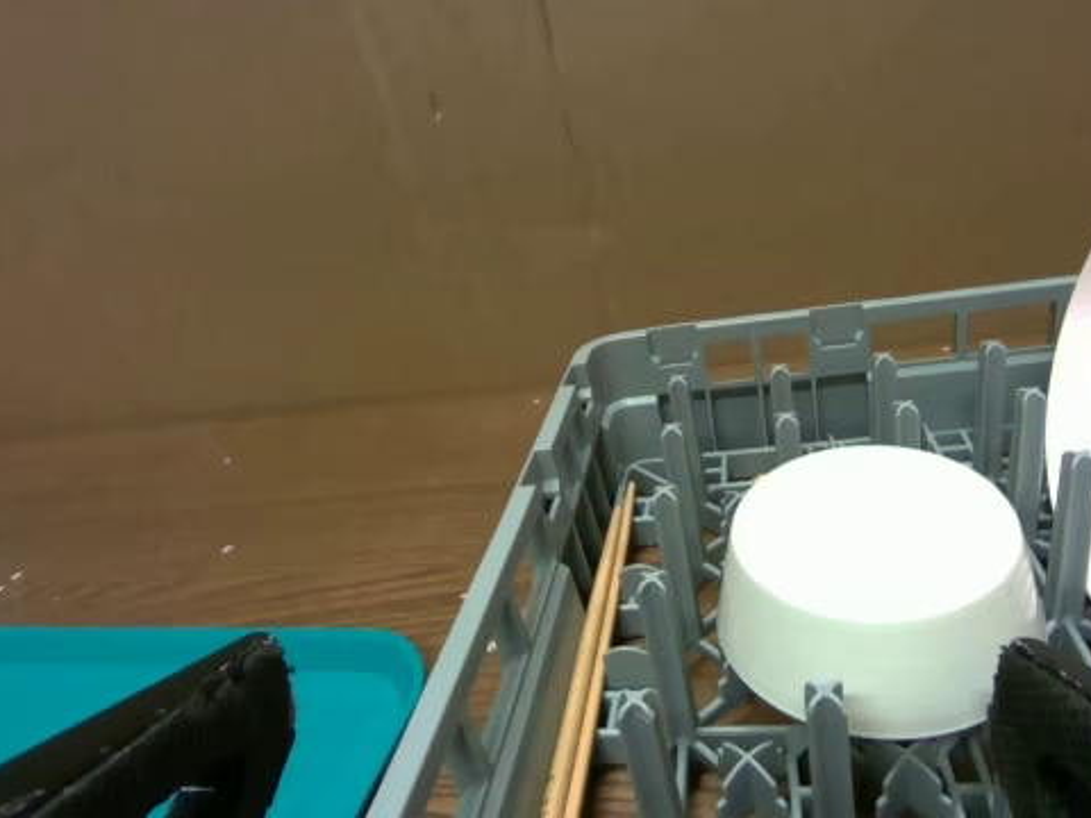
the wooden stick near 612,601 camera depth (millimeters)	355
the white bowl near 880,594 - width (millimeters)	102
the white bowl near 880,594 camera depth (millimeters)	226
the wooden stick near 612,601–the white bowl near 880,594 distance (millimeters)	159
